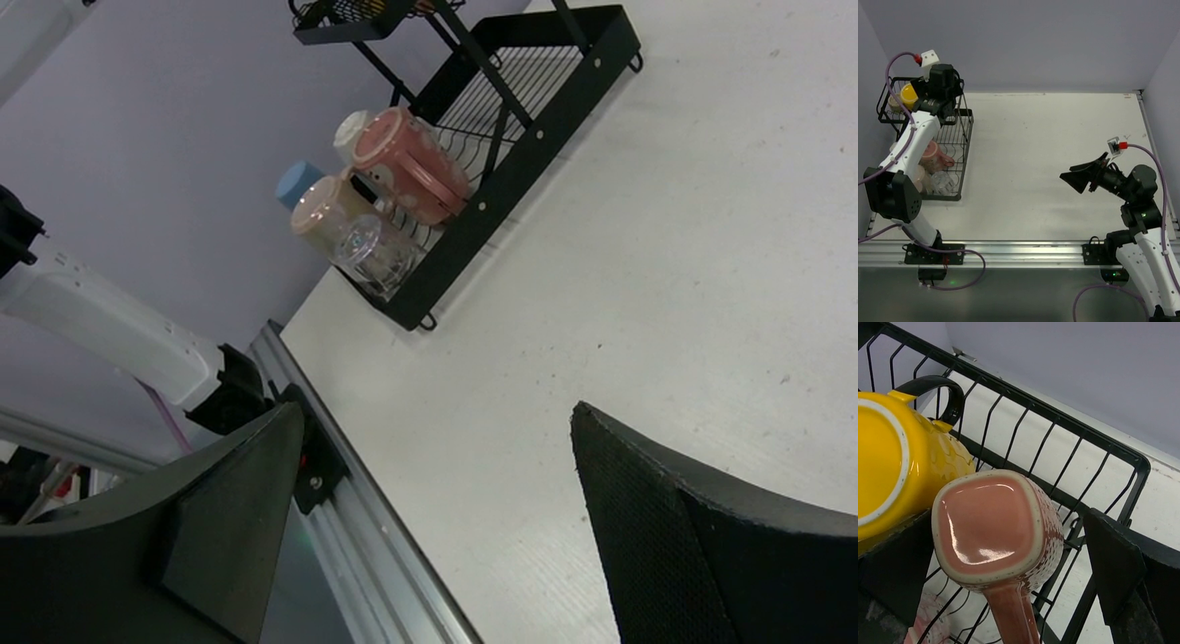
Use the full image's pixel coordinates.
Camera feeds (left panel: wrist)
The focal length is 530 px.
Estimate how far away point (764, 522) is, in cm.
6.1
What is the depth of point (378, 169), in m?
0.569
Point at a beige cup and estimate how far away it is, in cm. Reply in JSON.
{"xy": [322, 208], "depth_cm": 58.3}
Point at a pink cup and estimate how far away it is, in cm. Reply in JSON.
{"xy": [409, 148], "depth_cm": 56.0}
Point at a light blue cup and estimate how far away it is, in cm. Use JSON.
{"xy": [298, 179], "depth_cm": 64.8}
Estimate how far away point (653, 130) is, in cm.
51.0
